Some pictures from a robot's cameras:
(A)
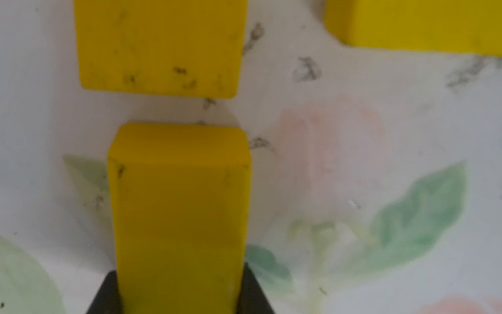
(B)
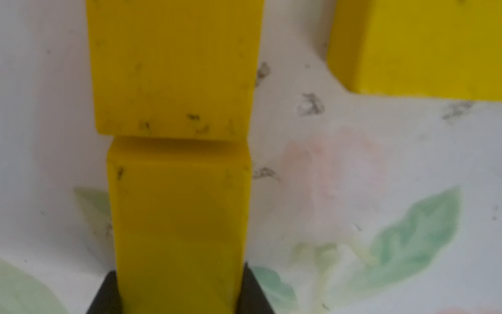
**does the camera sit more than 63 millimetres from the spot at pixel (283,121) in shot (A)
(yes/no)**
Yes

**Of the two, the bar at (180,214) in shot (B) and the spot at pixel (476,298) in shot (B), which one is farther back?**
The spot at pixel (476,298) in shot (B)

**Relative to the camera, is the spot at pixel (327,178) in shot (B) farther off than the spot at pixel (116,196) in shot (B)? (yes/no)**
Yes

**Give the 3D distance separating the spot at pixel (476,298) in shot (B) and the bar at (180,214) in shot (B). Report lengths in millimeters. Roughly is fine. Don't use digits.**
Ninety-four millimetres

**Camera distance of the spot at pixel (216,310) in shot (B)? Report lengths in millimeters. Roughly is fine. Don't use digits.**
Eighty-seven millimetres

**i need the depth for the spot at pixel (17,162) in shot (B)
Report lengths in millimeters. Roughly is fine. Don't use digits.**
Seventy-eight millimetres

